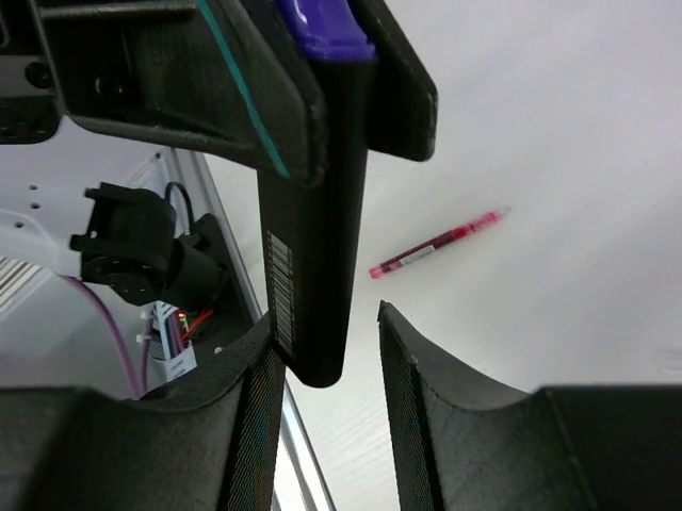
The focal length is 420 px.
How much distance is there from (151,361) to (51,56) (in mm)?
430

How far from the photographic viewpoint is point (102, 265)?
332mm

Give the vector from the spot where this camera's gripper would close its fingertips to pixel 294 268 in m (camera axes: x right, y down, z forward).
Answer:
(-0.008, -0.018, -0.060)

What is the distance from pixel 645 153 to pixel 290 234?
1.026 ft

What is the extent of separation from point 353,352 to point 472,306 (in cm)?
10.3

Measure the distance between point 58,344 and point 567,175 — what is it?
2.113ft

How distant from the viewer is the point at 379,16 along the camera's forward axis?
6.8 centimetres

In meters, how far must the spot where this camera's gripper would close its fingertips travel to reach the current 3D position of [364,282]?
0.22

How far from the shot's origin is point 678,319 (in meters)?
0.24

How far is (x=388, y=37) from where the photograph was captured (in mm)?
67

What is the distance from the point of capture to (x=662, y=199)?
0.27 metres

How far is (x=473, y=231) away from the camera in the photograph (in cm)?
33.1

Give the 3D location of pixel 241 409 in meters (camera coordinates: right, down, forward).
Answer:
(-0.017, 0.027, 0.074)

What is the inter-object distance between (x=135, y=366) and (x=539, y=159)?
0.46 metres

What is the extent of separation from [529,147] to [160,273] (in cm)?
32.5

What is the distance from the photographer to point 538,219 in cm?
30.9

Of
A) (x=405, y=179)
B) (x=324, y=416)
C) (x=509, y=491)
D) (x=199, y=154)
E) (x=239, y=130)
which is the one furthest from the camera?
(x=199, y=154)

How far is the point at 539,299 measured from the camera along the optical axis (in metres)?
0.29

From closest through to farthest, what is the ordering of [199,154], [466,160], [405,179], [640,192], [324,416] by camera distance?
1. [640,192]
2. [324,416]
3. [466,160]
4. [405,179]
5. [199,154]

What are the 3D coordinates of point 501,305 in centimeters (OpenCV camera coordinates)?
(11.6, 3.5, 29.8)

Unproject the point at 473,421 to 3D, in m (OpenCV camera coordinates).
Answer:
(0.015, 0.018, 0.045)

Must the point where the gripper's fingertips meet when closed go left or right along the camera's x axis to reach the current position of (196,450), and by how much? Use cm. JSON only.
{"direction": "left", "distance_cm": 1.6}

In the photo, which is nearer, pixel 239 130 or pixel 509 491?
pixel 509 491

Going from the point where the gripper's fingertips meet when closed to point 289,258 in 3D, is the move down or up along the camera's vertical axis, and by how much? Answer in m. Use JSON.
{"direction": "up", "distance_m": 0.020}

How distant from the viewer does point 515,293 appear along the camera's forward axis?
0.974ft

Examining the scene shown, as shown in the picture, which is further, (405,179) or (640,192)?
(405,179)

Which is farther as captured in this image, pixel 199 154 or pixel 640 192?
pixel 199 154
